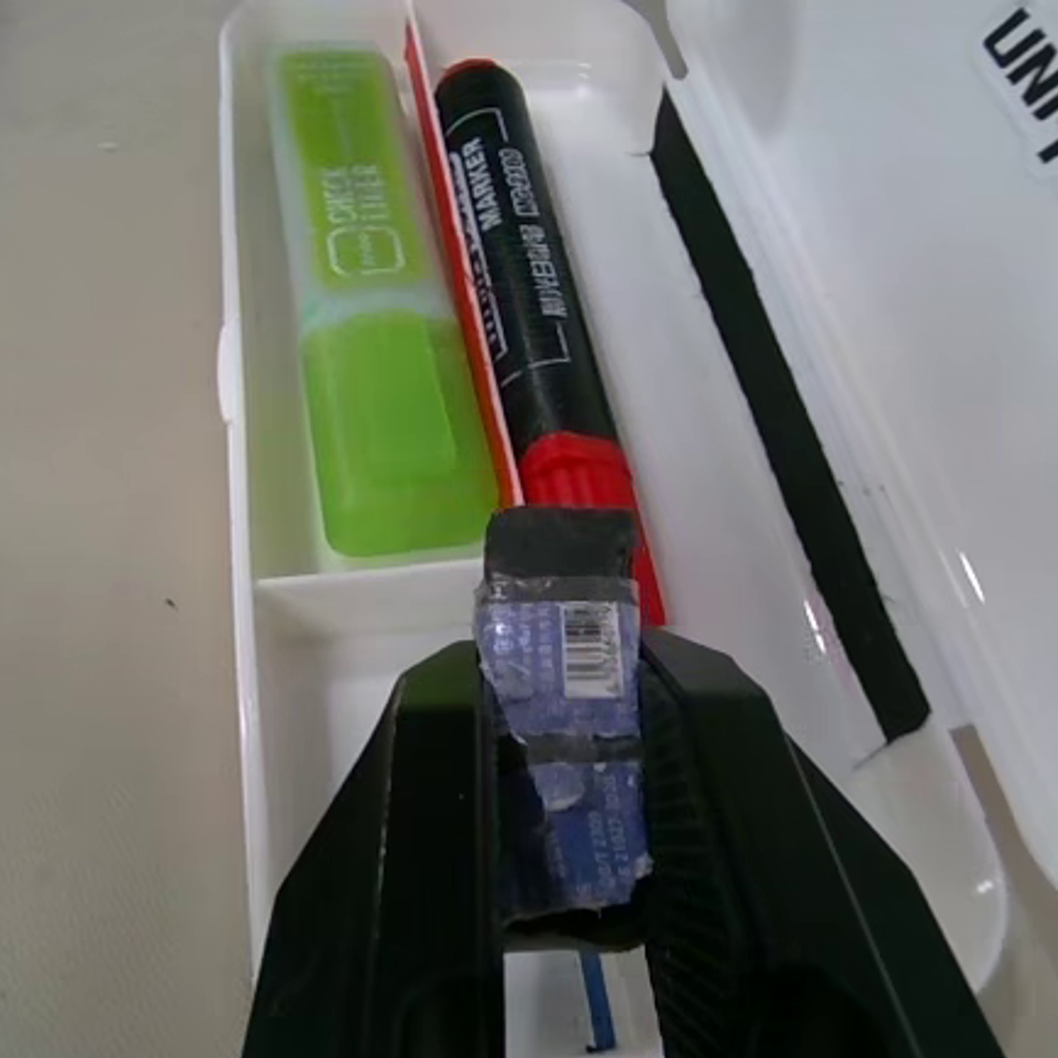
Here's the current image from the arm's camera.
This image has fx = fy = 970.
The true width of the neon green highlighter is 0.9 inches.
Of the barcode label and the neon green highlighter, the more distant from the viewpoint is the neon green highlighter.
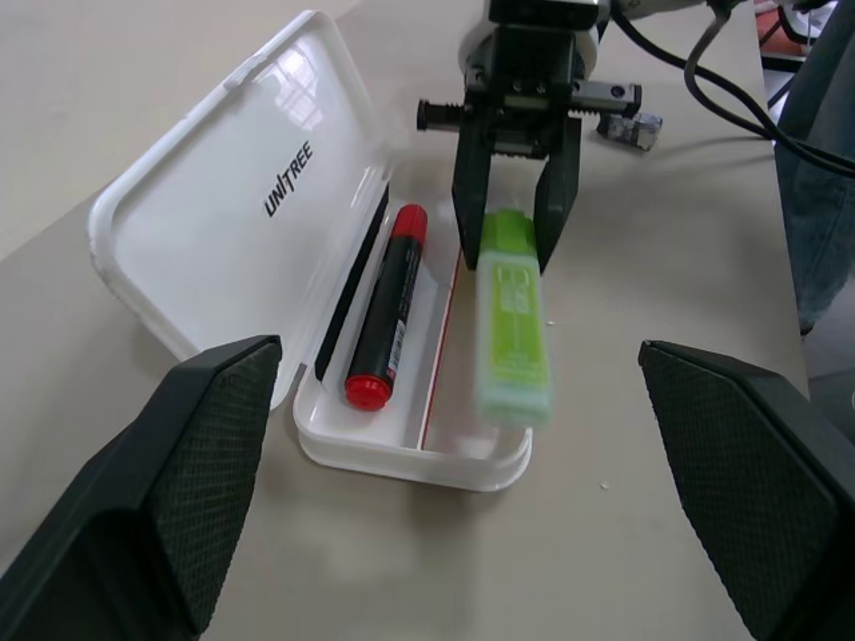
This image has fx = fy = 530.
The true width of the red marker is 0.7 inches.
Of the red marker and the yellow-green highlighter, the more distant from the viewpoint is the red marker.
